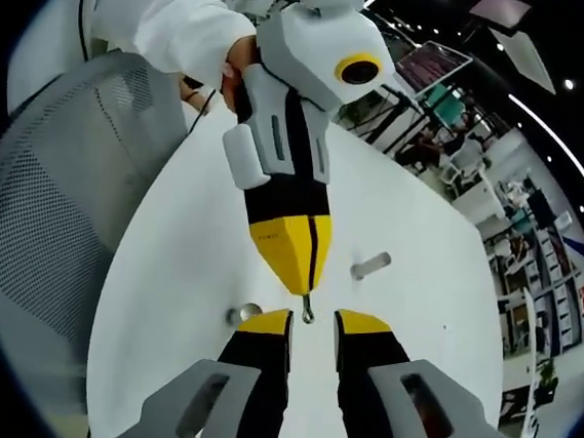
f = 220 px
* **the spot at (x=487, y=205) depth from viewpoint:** 2157 mm
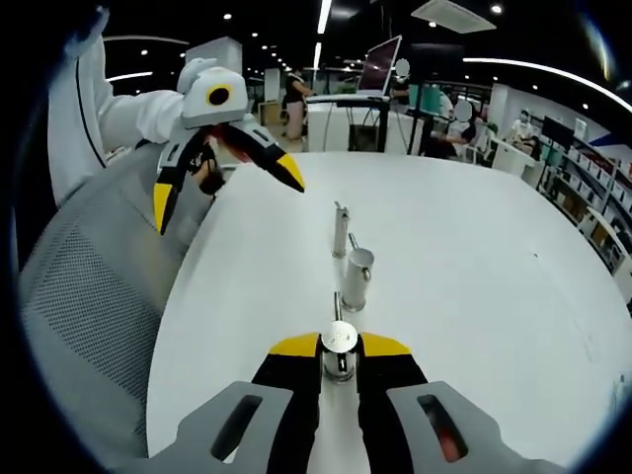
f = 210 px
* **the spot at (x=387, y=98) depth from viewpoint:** 522 mm
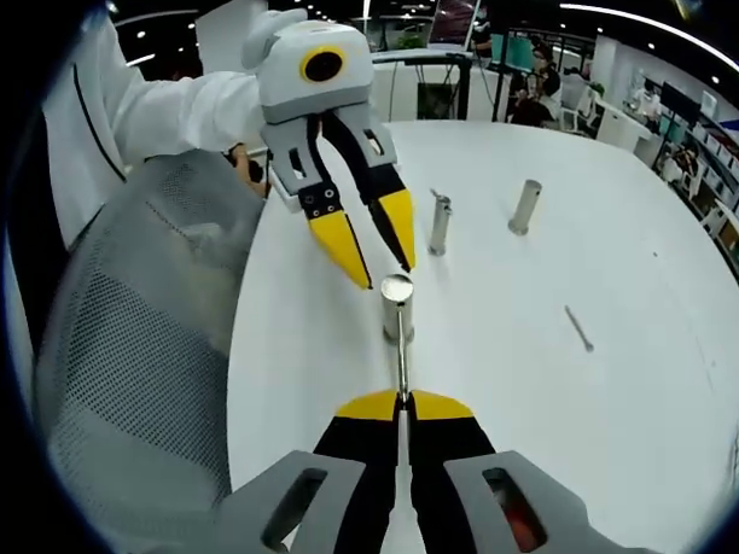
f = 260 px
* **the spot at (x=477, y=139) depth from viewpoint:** 434 mm
